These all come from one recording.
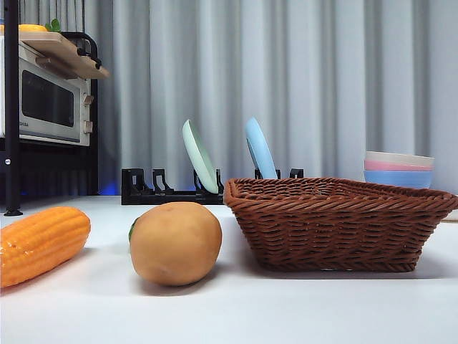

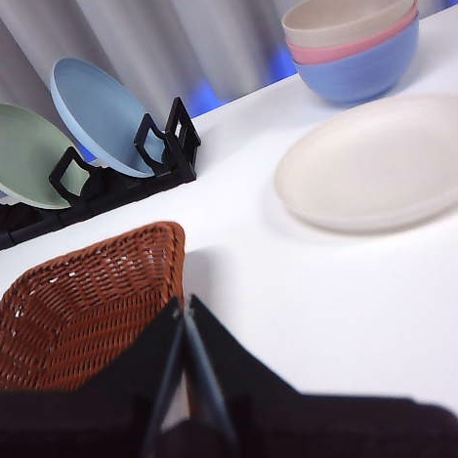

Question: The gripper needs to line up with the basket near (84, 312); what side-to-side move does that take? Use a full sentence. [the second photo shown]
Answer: The TCP must translate sideways to align with the basket near (84, 312), by 101 millimetres left.

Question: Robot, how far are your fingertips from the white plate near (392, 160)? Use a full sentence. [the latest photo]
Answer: The gap from the gripper tips to the white plate near (392, 160) is around 372 millimetres.

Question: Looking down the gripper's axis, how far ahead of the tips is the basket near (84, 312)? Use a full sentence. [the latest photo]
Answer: Along where the gripper points, the separation between its tips and the basket near (84, 312) is 268 millimetres.

